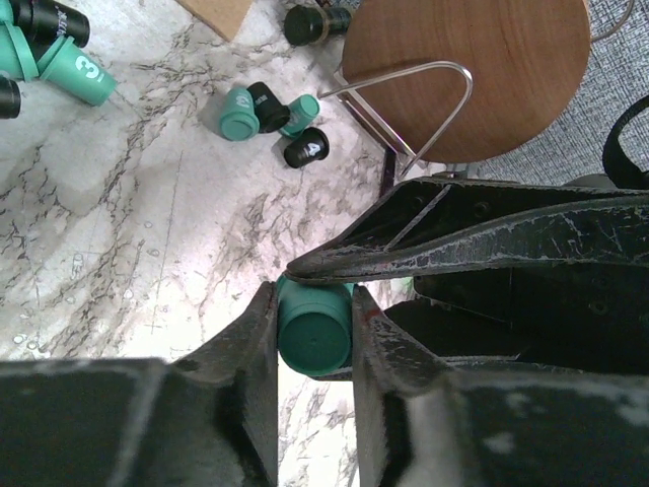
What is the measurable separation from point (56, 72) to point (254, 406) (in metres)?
0.29

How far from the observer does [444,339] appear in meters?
0.16

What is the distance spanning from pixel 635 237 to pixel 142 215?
0.30 m

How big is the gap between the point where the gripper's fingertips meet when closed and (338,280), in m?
0.02

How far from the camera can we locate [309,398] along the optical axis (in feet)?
1.17

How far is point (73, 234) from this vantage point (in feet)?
0.88

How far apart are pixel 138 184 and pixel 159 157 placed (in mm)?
31

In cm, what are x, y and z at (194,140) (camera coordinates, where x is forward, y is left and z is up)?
(34.9, 11.5, 9.2)

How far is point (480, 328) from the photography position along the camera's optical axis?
0.555 feet

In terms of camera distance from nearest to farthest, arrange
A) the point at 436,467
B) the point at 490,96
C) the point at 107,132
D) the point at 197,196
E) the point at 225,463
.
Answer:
1. the point at 436,467
2. the point at 225,463
3. the point at 107,132
4. the point at 197,196
5. the point at 490,96

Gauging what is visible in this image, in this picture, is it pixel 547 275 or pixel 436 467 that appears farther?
pixel 547 275

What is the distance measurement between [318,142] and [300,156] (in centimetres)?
2.6

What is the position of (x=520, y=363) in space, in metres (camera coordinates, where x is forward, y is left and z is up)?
(0.143, -0.071, -0.043)

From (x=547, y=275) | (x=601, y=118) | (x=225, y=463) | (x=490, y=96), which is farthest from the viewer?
(x=601, y=118)

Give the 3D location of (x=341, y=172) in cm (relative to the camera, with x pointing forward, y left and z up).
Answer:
(46.8, -2.0, 8.5)

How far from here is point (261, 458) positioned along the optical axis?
8.5 centimetres

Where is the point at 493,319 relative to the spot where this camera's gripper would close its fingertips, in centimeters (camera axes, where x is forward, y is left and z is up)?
(2.8, -8.2, -1.5)

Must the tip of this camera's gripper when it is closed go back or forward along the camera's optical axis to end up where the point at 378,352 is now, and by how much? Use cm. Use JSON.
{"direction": "back", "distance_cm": 6.6}

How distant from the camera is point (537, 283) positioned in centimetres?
16.0

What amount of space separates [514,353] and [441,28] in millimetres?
356

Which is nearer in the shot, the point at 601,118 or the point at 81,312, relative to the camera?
the point at 81,312

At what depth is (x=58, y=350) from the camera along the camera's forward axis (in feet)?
0.80

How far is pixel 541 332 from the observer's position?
164 millimetres

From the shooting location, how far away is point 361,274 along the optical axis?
0.453ft

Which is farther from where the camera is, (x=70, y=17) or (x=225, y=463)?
(x=70, y=17)

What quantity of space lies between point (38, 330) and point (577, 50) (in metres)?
0.49

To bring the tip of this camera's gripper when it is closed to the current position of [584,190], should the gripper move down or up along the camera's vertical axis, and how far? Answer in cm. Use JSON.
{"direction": "up", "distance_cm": 3.7}
